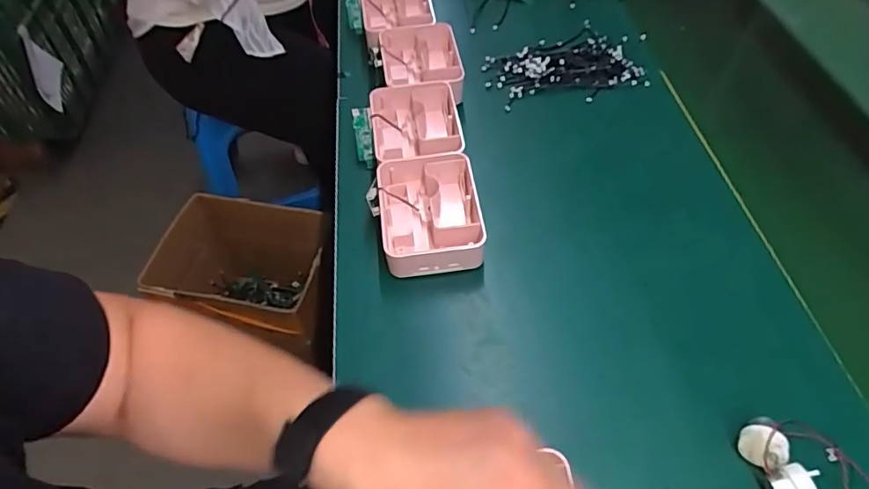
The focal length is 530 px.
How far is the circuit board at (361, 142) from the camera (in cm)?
62.6
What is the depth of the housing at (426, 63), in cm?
69.5
